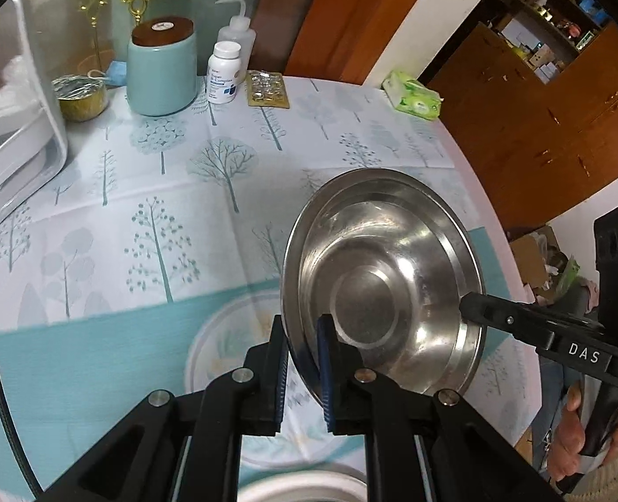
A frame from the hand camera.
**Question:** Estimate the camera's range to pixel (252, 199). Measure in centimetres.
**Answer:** 32.8 centimetres

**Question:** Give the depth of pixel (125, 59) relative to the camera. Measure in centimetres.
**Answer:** 29.2 centimetres

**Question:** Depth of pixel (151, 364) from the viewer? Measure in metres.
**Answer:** 0.221 metres

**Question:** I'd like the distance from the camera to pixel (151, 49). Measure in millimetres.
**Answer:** 221 millimetres

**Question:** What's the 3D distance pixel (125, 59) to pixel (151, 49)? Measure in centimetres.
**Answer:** 15.7 centimetres

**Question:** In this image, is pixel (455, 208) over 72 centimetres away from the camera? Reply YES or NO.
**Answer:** NO

